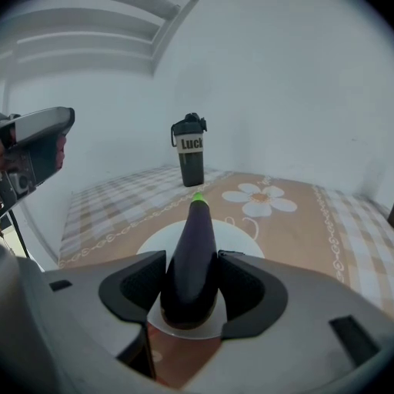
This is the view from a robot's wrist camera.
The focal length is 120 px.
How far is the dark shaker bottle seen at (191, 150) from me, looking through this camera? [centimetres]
31.0 centimetres.
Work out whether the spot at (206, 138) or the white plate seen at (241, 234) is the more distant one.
The spot at (206, 138).
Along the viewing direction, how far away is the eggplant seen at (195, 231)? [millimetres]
119 millimetres.
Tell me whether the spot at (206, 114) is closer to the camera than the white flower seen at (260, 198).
No.
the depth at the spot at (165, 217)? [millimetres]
230 millimetres.
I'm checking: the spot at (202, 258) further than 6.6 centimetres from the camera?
Yes.
